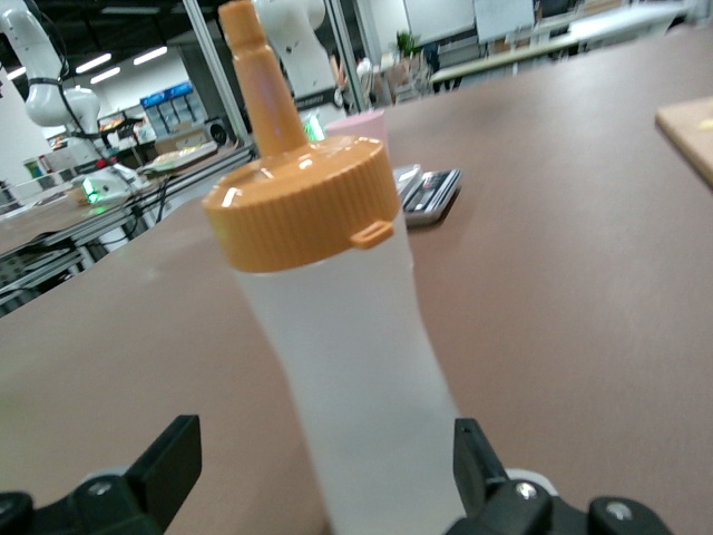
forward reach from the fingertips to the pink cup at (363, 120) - 14.1 inches
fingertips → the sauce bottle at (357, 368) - 1.8 inches
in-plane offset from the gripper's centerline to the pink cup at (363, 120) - right by 0.8 inches, then up by 7.5 inches
